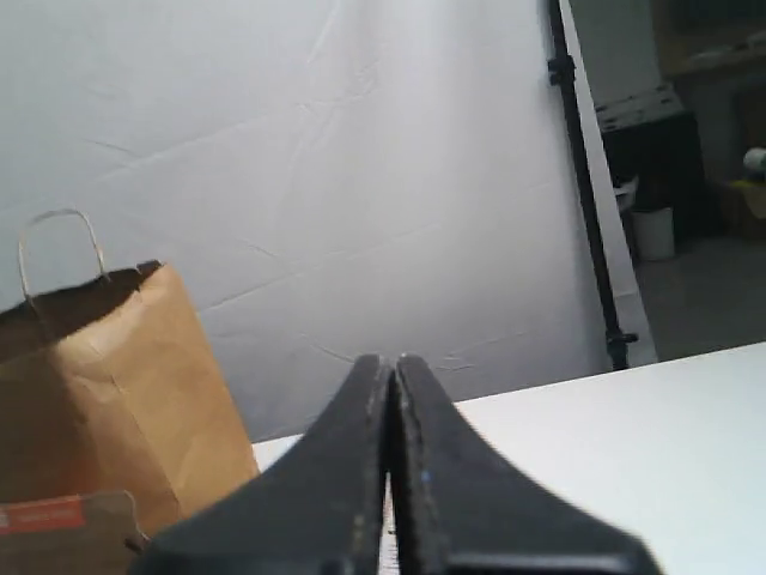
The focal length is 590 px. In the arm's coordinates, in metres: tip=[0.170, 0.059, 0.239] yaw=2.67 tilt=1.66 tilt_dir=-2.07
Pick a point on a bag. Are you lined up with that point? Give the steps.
Bag: at (96, 383)
Where the gripper would land if lowered straight down: below the picture
Error right in the picture ≈ -0.207 m
Error up in the picture ≈ 0.250 m
Picture right, in the arm's axes = (cos(yaw), sin(yaw)) = (cos(2.67), sin(2.67)) = (-0.891, 0.454)
Picture up, in the arm's axes = (-sin(yaw), cos(yaw)) = (-0.454, -0.891)
Move = error right * picture right + error up * picture up = -0.207 * (-0.891, 0.454) + 0.250 * (-0.454, -0.891) = (0.071, -0.317) m
Goal = tip + move = (0.170, 0.059) + (0.071, -0.317) = (0.241, -0.258) m
Distance to move = sqrt(0.071^2 + (-0.317)^2) = 0.325 m
Lined up (within 0.02 m)? 0.325 >= 0.02, so no
